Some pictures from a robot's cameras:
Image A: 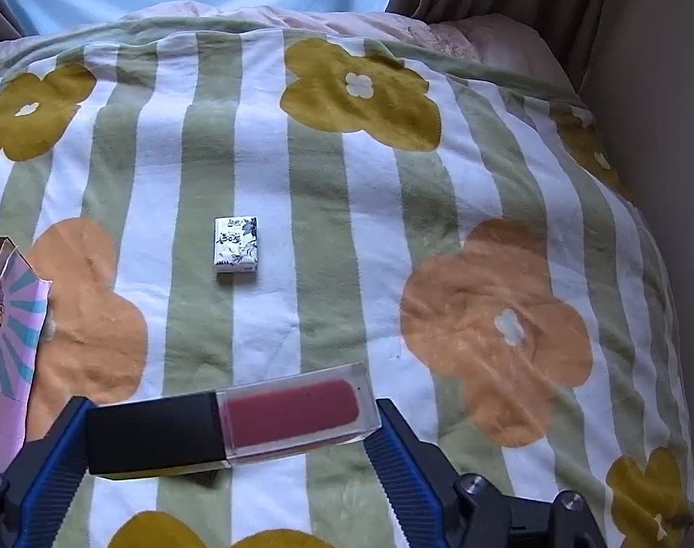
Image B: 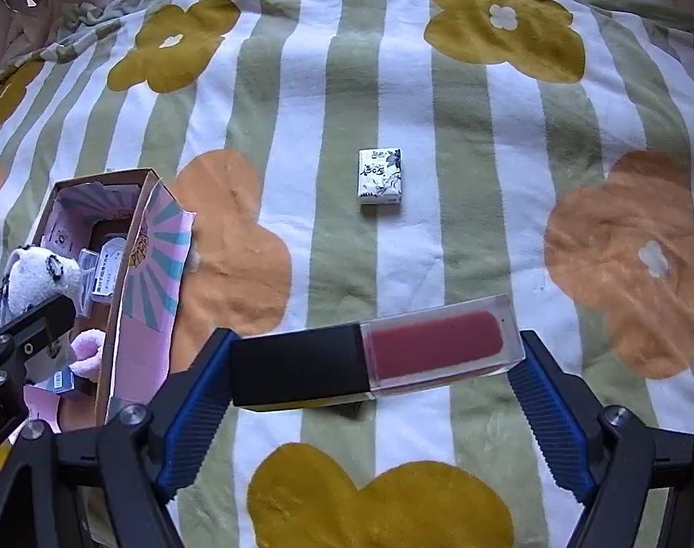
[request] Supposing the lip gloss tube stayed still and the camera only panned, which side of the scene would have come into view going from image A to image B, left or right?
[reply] left
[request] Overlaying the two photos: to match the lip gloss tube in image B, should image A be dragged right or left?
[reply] right
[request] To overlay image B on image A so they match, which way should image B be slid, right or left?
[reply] left
